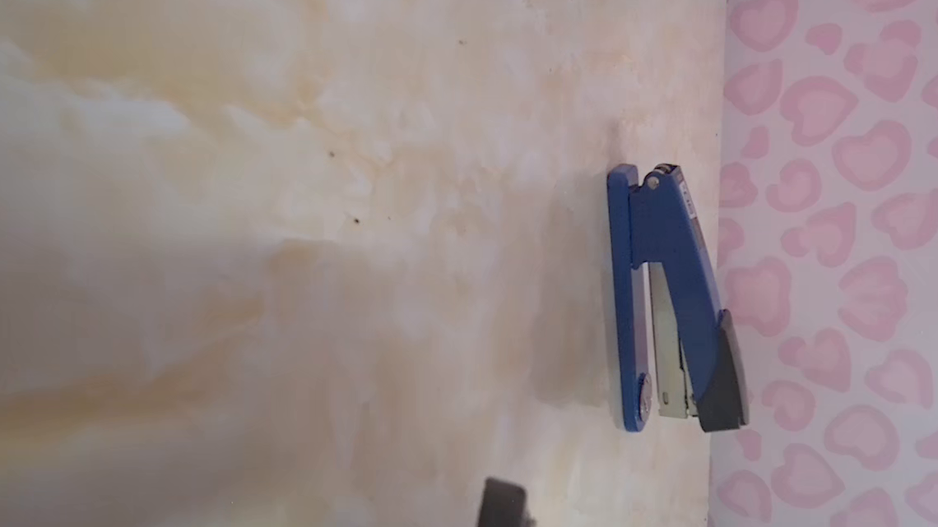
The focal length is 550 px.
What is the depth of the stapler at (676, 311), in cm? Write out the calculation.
Real span ~ 13.8 cm
Opposite edges: (667, 164), (684, 416)
Span in the image = sqrt((684 - 667)**2 + (416 - 164)**2) = 253 px
Distance from the camera = focal length * real span / span in the image = 550 * 13.8 / 253 = 30.0 cm
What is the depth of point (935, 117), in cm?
59.0
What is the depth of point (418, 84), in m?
0.152
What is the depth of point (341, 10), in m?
0.127
